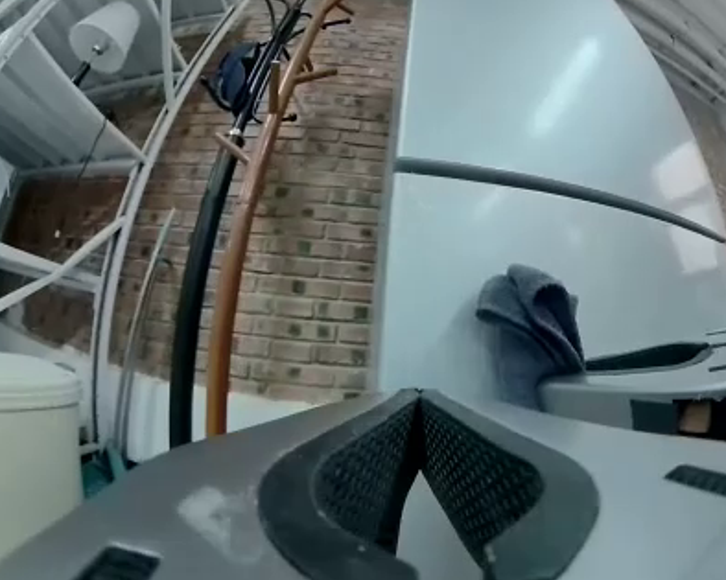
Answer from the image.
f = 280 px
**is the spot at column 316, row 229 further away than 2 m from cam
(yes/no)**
no

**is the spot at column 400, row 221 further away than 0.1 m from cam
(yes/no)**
yes

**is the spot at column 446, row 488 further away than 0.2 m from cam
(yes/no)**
no

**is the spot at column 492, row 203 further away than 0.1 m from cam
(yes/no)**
yes

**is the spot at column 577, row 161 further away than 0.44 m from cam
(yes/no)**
no

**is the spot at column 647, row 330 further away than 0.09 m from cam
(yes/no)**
yes

